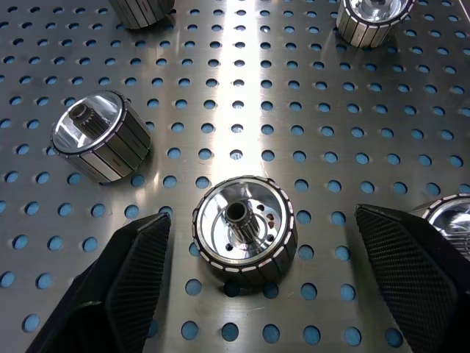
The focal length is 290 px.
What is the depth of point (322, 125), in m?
0.14
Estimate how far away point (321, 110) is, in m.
0.14
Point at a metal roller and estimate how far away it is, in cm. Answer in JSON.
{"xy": [364, 21], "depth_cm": 15.2}
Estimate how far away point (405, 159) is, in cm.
12.7
